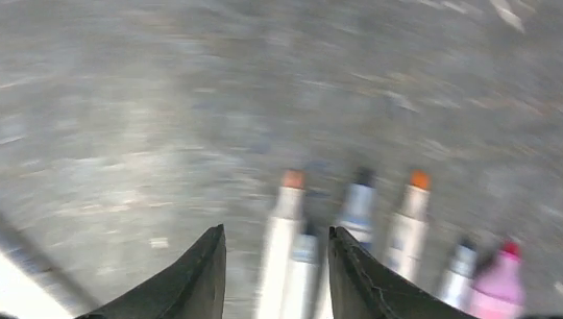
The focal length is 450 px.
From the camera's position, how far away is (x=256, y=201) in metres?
0.208

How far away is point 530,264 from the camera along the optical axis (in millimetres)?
204

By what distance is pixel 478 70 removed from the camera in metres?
0.197

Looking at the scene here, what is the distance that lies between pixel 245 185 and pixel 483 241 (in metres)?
0.112

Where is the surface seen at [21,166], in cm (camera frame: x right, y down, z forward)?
(-12.3, 0.3, 21.2)

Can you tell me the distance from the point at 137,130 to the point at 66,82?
39mm

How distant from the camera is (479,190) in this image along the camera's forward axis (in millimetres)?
202

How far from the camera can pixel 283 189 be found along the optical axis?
206mm

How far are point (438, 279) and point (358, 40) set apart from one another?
0.378ft

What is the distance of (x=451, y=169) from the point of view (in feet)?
0.663

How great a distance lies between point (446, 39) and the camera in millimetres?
197

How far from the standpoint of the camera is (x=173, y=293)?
0.088m

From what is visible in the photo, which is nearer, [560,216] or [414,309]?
[414,309]

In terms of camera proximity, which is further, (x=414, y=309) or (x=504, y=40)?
(x=504, y=40)

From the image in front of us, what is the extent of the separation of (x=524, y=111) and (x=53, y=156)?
215mm

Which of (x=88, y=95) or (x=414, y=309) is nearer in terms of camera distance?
(x=414, y=309)

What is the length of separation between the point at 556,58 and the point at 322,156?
0.109 m

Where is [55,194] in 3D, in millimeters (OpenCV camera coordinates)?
(-107, 17, 212)

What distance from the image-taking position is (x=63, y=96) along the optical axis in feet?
0.681

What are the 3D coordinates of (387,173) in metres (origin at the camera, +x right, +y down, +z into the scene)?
(0.048, 0.007, 0.203)

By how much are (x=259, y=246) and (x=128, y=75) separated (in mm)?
98
